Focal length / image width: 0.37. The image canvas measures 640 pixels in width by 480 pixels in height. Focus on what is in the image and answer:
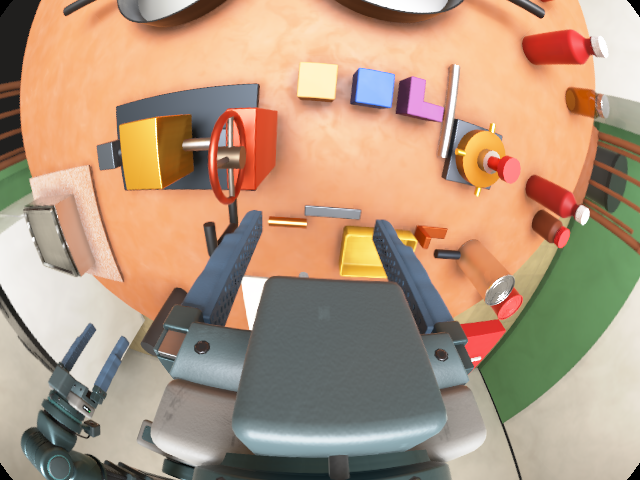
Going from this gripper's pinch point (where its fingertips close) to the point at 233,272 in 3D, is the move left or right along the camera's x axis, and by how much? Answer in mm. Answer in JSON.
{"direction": "left", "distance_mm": 39}

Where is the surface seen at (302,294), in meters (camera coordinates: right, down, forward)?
(-0.003, 0.011, 0.046)

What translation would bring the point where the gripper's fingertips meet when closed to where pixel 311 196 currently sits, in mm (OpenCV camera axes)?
(-12, -56, 189)

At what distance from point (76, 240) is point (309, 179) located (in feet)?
1.854

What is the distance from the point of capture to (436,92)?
0.272 meters

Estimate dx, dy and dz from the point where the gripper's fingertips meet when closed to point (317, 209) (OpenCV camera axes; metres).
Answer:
(-0.003, -0.037, 0.195)

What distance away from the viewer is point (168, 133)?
20.3cm

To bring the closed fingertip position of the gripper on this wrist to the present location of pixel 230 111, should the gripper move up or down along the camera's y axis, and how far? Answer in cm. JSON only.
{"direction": "up", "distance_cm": 8.0}

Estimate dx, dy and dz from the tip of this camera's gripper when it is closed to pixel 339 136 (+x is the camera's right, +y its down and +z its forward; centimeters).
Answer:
(2.9, -13.7, 14.4)

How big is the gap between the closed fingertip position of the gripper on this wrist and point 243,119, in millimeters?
119

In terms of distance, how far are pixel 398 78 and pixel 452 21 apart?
0.154 m

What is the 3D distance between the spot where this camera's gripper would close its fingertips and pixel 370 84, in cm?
19.6

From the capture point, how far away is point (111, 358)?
21.6cm

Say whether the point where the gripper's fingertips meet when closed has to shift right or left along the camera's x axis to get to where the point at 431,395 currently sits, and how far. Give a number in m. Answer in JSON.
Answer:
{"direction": "right", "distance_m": 0.018}

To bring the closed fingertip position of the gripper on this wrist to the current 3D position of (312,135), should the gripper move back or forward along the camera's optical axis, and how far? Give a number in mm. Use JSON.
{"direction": "forward", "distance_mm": 143}

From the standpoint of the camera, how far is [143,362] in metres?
1.901

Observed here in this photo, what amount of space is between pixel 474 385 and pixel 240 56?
3284 millimetres

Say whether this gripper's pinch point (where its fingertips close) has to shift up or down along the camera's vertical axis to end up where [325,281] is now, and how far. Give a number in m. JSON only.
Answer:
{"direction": "down", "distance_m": 0.020}

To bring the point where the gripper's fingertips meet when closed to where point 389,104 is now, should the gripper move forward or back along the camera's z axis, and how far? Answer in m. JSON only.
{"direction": "forward", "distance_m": 0.077}

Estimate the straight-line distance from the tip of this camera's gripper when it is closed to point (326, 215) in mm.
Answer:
203
